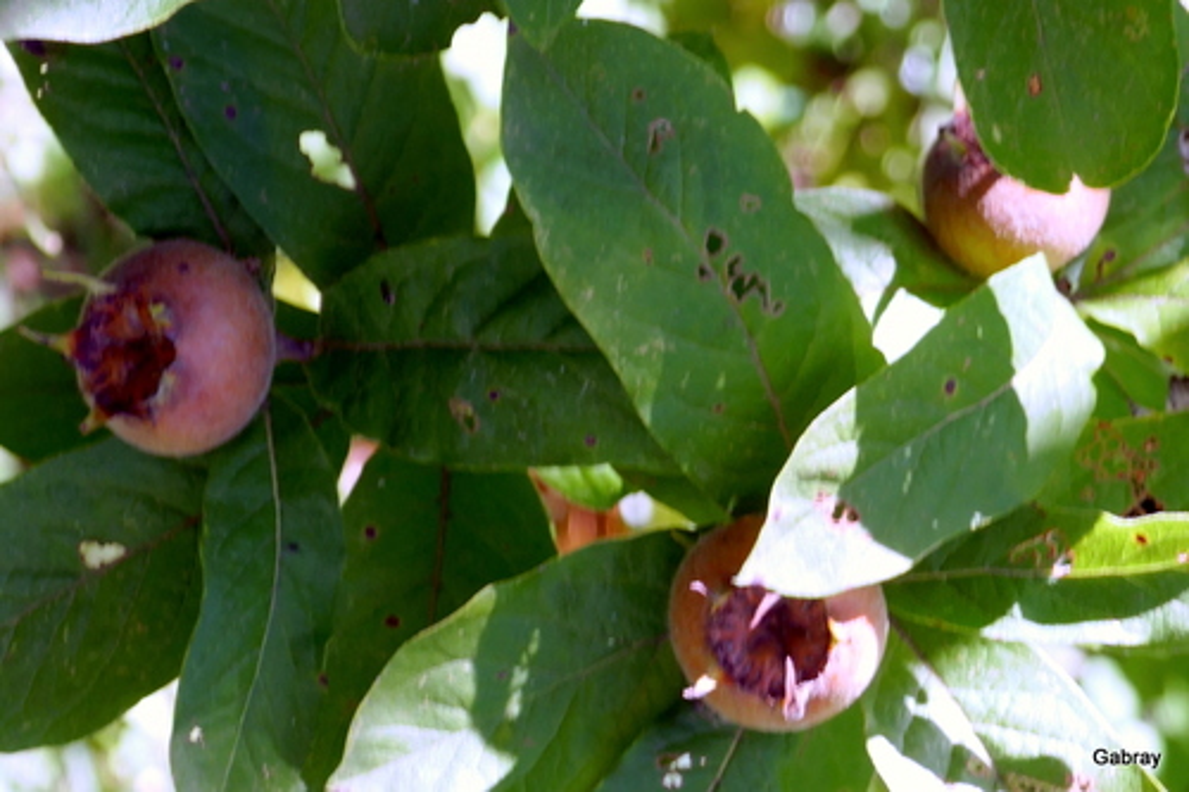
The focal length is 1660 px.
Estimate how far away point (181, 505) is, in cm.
30.4
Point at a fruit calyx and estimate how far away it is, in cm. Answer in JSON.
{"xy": [122, 355], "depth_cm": 27.1}
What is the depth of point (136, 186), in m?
0.29
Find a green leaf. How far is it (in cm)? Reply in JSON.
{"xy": [678, 250], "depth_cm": 26.2}
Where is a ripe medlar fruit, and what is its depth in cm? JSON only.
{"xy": [172, 348], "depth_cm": 27.0}
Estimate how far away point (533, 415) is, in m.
0.28
